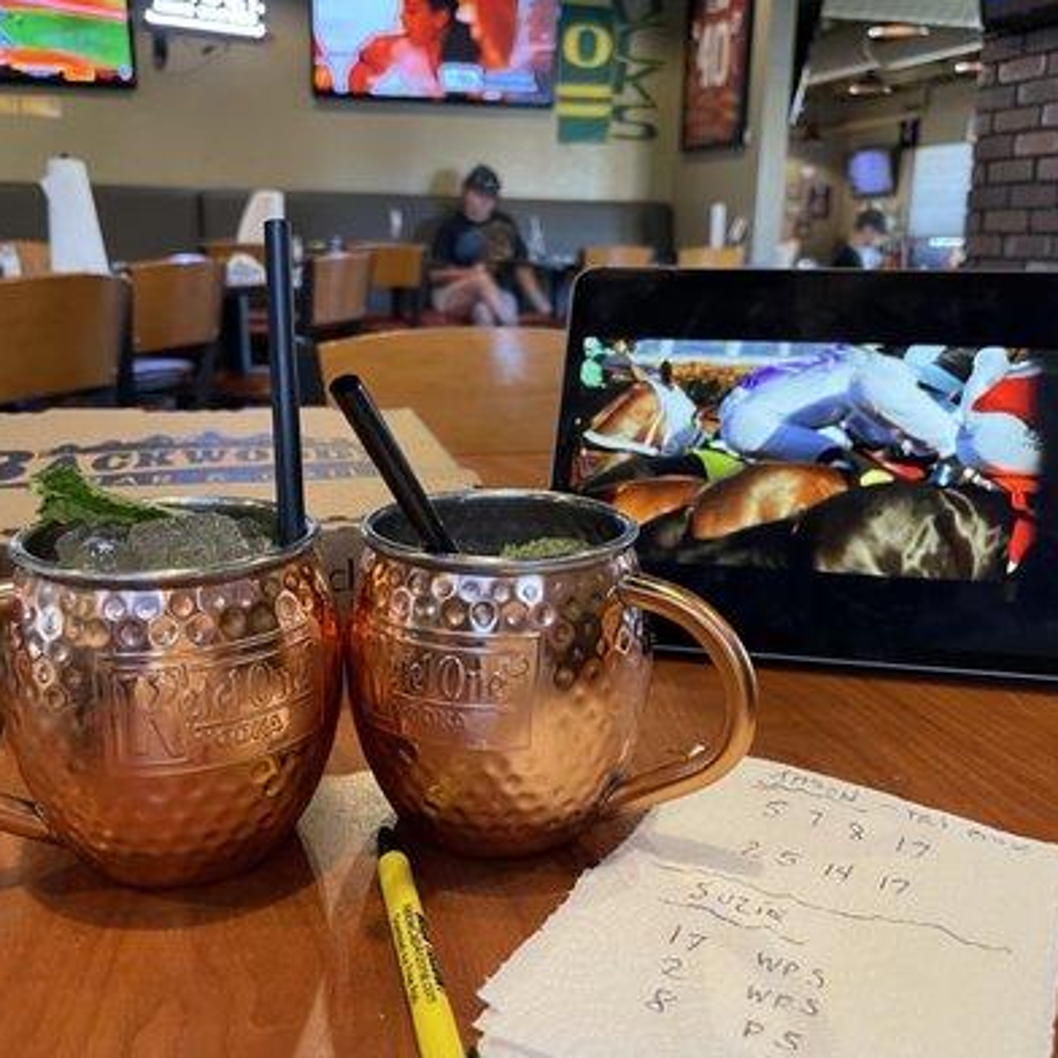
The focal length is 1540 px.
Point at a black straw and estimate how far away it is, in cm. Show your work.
Location: (284, 387)
Edges: (276, 219), (290, 543)
Apparent span = √((290 − 276)² + (543 − 219)²) = 324 px
True span ≈ 9.3 cm
Distance = focal length × true span ÷ apparent span = 1540 × 9.3 ÷ 324 = 44.2 cm
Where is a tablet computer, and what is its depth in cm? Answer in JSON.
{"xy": [889, 460], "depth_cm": 59.4}
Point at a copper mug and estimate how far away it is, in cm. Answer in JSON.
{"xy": [141, 705], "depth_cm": 40.4}
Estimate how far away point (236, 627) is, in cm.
40.8
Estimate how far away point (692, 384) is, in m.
0.616
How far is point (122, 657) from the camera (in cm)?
40.2
